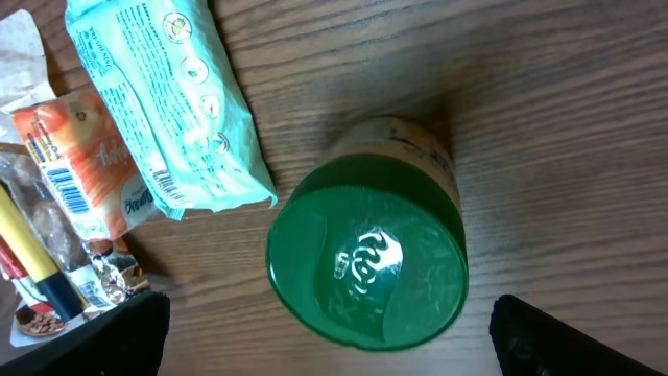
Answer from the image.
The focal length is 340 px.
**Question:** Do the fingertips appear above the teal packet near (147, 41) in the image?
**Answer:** nope

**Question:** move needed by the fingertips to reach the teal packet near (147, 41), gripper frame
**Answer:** 85 millimeters left; 68 millimeters up; 97 millimeters forward

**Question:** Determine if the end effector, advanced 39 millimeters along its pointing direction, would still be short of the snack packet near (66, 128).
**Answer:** yep

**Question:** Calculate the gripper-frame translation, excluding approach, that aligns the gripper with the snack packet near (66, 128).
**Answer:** 128 millimeters left; 29 millimeters up

